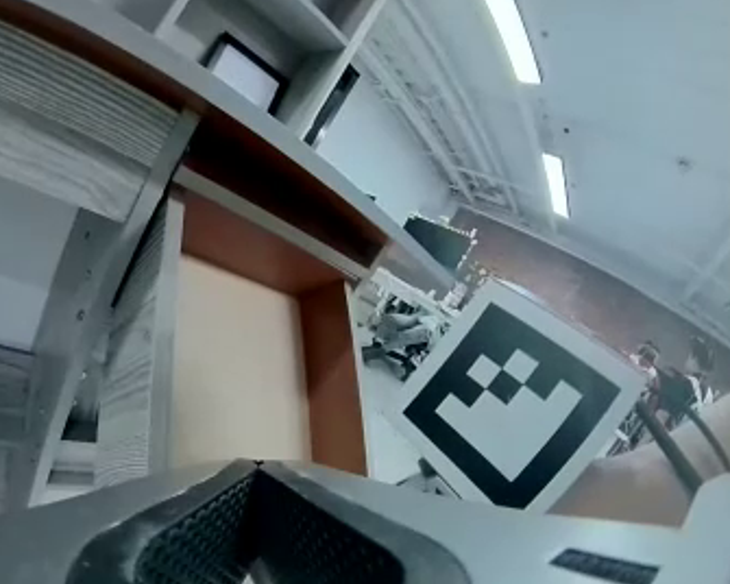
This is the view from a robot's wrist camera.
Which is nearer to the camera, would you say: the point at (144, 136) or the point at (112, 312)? the point at (144, 136)
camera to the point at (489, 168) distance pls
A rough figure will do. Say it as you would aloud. four hundred thirty-nine centimetres
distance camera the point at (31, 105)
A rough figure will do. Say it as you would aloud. nine centimetres
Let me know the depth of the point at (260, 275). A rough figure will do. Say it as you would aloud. twenty-nine centimetres
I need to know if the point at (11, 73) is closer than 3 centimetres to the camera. nope
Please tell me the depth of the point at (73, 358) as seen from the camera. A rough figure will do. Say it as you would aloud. sixteen centimetres
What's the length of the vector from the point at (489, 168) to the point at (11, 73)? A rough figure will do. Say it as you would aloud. four hundred ninety-four centimetres
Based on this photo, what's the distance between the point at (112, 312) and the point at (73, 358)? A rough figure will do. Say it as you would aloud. five centimetres
